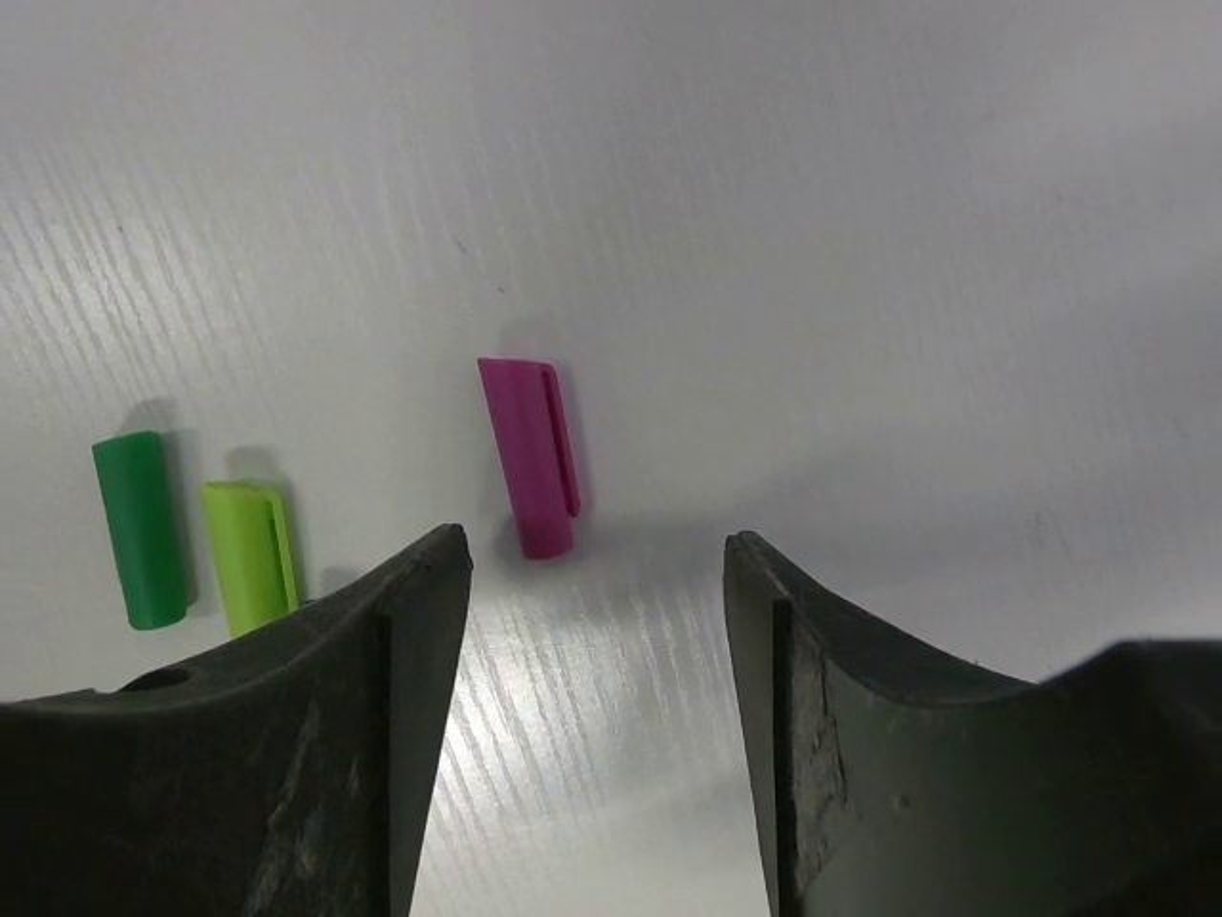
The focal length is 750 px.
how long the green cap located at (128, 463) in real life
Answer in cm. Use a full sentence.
Physically, the green cap located at (128, 463) is about 4.1 cm in length.
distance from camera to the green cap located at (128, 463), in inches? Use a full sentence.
Relative to the camera, the green cap located at (128, 463) sits at a depth of 5.9 in.
